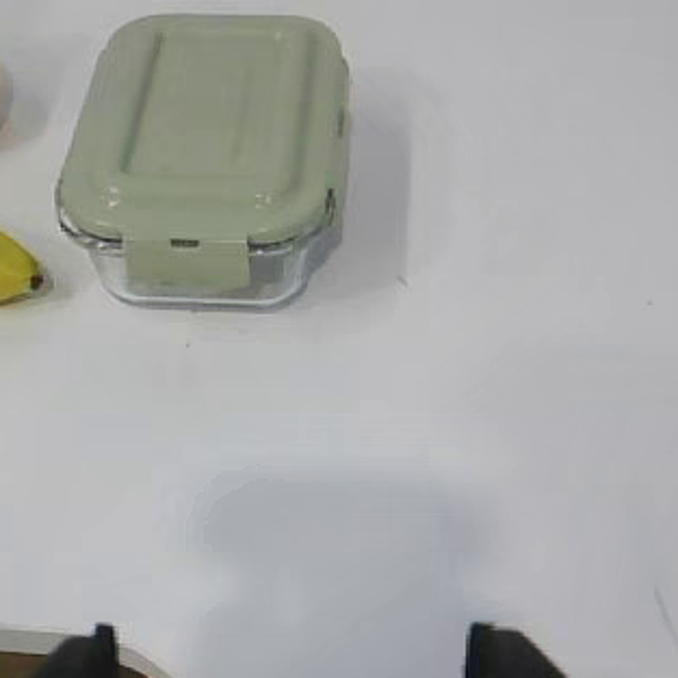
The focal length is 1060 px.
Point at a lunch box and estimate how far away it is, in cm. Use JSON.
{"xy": [209, 157], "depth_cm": 40.4}
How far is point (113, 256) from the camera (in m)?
0.410
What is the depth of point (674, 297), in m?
0.440
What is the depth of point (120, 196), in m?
0.393
